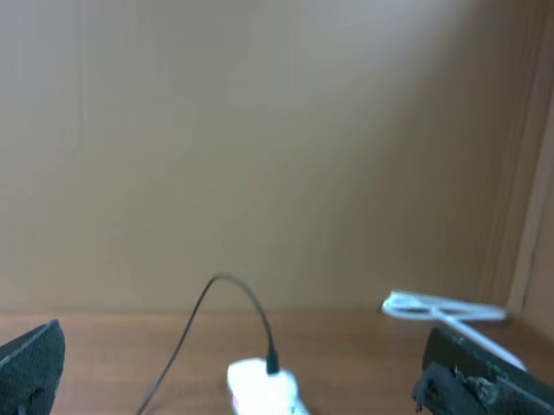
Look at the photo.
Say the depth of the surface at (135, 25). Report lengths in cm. I'd say 53.8 cm.
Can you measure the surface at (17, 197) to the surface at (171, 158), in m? Best guess: 0.259 m.
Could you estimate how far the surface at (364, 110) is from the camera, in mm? It's 623 mm away.
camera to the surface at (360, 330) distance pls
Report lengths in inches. It's about 24.9 in away.
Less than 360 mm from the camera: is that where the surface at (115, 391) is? no
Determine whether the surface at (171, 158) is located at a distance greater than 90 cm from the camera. no
